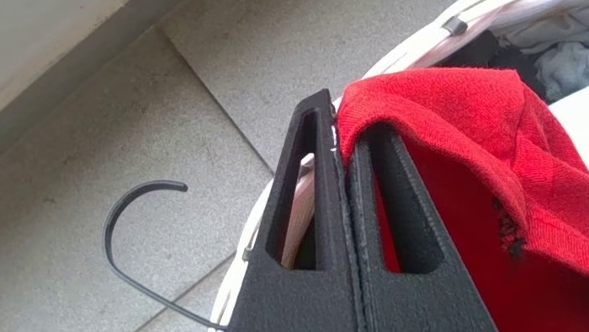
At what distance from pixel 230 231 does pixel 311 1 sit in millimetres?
257

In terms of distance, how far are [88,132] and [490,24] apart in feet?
1.575

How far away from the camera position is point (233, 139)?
1.919 ft

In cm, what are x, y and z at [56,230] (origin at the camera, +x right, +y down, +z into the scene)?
(-26.3, 7.0, 60.0)

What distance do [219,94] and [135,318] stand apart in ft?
0.847

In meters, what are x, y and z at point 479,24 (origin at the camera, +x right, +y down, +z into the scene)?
(0.074, -0.057, 0.219)

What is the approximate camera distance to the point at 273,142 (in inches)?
22.75

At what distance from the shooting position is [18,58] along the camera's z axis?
442 millimetres

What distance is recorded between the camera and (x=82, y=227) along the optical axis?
59.9 centimetres

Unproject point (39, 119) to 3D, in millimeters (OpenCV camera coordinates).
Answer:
(-278, -51, 584)

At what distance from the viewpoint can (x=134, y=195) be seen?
0.593m

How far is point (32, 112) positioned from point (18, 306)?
0.218 metres

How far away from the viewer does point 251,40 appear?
57.3 cm

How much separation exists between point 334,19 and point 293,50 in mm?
54

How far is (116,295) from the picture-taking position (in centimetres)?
59.8

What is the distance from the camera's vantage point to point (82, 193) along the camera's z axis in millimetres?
598

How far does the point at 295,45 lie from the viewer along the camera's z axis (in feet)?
1.876

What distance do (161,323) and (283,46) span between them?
324mm
